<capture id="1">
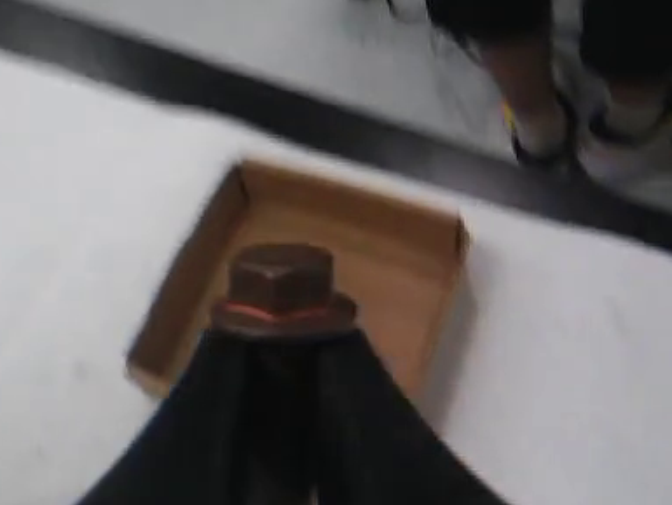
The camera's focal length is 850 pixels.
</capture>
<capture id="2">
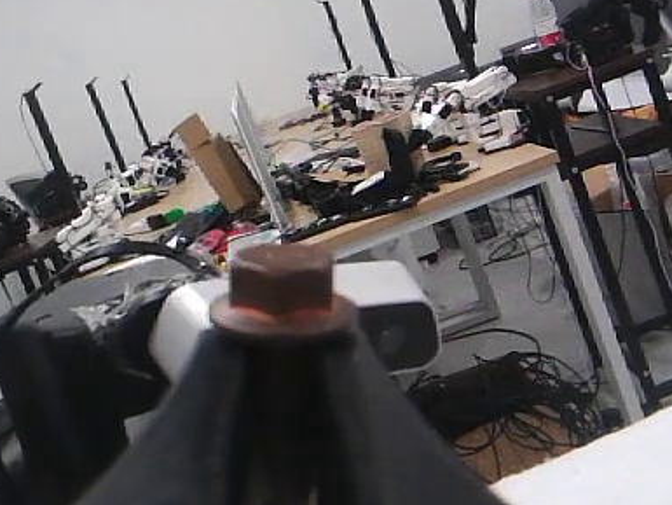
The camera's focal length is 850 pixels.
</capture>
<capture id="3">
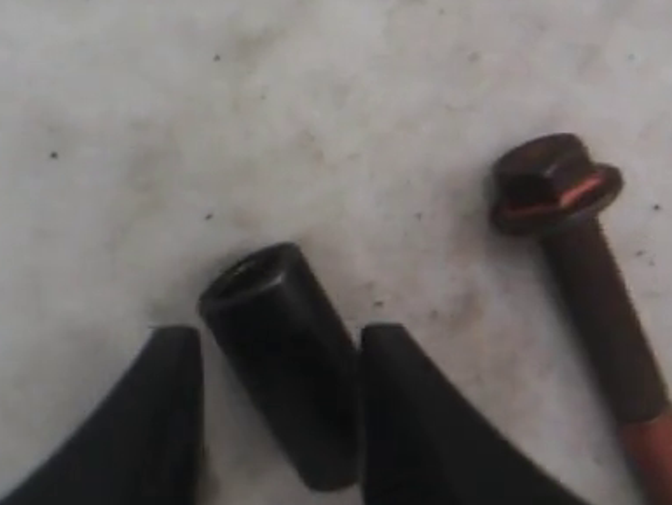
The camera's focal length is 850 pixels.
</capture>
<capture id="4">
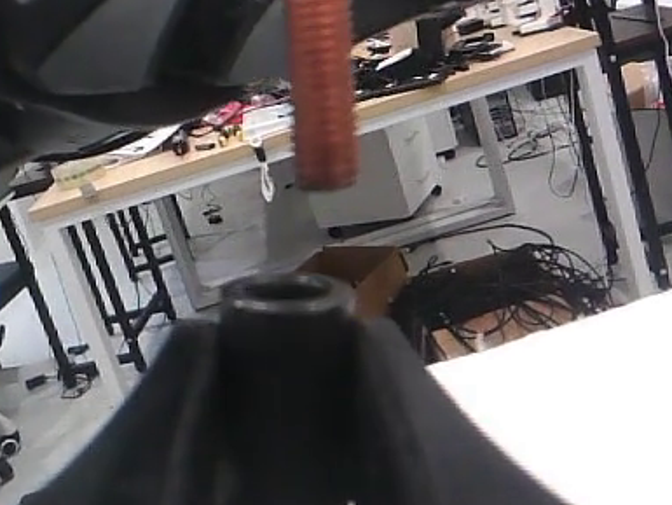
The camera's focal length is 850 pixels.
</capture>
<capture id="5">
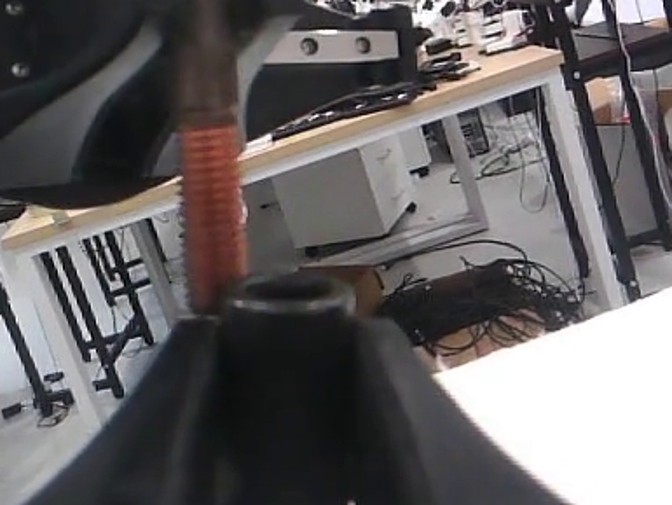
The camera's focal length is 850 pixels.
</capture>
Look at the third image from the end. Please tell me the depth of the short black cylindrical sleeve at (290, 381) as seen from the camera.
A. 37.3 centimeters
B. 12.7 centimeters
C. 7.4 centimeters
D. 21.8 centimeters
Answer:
B.
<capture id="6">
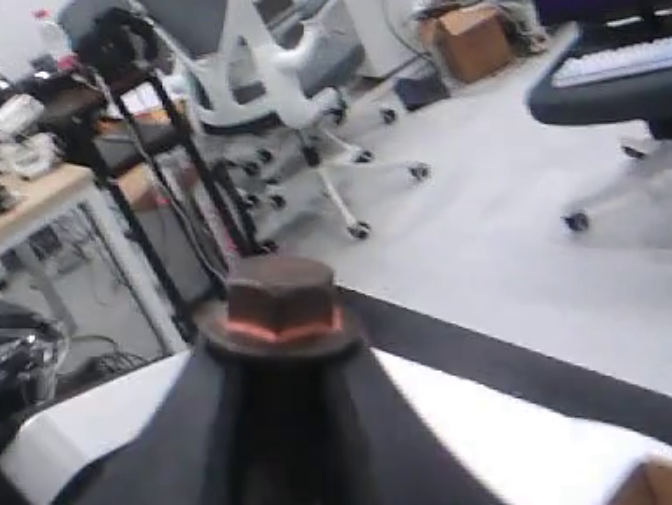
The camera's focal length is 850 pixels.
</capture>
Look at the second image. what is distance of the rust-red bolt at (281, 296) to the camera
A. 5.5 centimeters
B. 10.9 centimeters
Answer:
B.
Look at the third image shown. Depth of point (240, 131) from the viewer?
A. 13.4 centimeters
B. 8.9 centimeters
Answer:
A.
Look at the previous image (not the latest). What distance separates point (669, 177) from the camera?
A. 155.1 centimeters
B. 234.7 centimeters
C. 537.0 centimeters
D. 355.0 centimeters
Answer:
B.
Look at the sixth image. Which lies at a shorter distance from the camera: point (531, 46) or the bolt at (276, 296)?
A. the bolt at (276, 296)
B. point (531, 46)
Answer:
A.
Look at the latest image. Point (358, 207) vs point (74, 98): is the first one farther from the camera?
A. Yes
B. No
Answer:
A.
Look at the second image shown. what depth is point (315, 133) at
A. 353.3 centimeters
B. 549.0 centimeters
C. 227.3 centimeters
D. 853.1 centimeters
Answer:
A.
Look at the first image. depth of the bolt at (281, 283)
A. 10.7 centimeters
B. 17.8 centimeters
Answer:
A.
